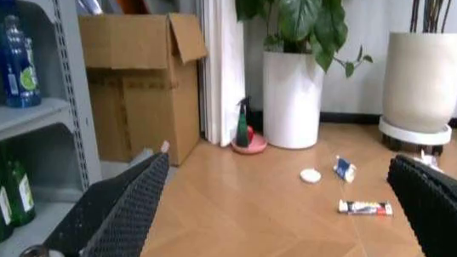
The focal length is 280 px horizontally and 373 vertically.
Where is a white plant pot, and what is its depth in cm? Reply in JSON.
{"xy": [294, 77], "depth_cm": 146.3}
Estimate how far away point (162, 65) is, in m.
1.182
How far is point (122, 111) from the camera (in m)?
1.304
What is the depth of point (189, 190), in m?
1.162
